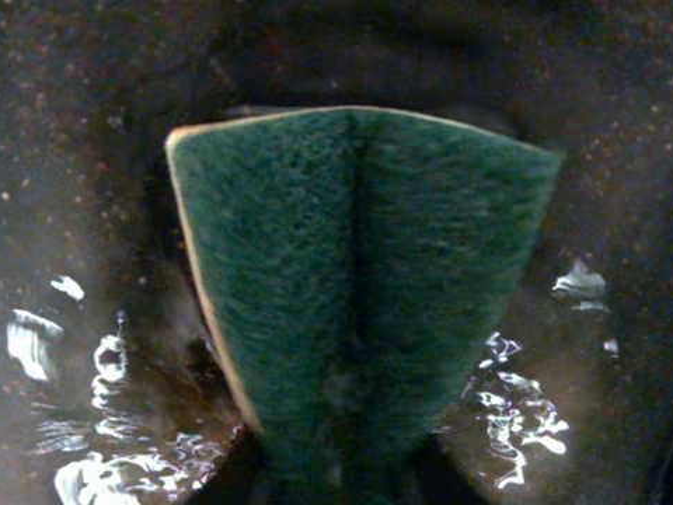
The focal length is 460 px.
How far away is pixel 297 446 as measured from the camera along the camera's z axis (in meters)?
0.077

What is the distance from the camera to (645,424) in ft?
0.349

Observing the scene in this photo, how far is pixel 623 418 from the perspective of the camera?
0.106m

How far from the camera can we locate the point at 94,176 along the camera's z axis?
3.32 inches

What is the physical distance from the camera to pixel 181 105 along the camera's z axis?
0.271 feet

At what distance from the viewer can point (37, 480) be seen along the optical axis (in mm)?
97

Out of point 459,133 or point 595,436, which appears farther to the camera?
point 595,436

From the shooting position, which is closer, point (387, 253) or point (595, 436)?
point (387, 253)

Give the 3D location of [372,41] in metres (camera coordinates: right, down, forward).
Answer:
(0.006, -0.038, 0.082)

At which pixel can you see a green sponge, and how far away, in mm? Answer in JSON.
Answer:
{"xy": [355, 267], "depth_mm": 89}

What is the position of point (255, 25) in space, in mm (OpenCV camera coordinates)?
(-14, -40, 80)

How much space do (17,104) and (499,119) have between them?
8.8 centimetres

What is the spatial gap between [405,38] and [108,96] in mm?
55

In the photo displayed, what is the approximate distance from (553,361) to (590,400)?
0.015 metres

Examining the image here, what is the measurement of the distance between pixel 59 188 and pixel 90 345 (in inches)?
1.25

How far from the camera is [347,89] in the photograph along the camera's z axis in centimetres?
8.3

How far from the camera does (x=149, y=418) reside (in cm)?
9.6
